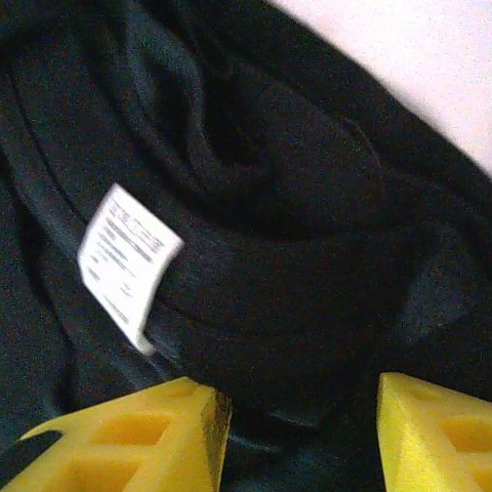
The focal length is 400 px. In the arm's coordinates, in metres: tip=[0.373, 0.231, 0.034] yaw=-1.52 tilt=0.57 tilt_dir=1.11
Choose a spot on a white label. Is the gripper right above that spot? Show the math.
White label: at (124, 262)
Going straight down, the gripper lands at: (304, 390)
Gap right in the image ≈ -0.033 m
Gap up in the image ≈ 0.031 m
Image right, in the arm's axes = (cos(yaw), sin(yaw)) = (cos(-1.52), sin(-1.52)) = (0.051, -0.999)
Image up, in the arm's axes = (-sin(yaw), cos(yaw)) = (0.999, 0.051)
Move = gap right × image right + gap up × image up = -0.033 × (0.051, -0.999) + 0.031 × (0.999, 0.051) = (0.029, 0.035) m
Target = tip + move = (0.373, 0.231) + (0.029, 0.035) = (0.402, 0.266) m
Distance to move = √(0.029² + 0.035²) = 0.045 m
Lined up (within 0.02 m)? 0.045 ≥ 0.02, so no
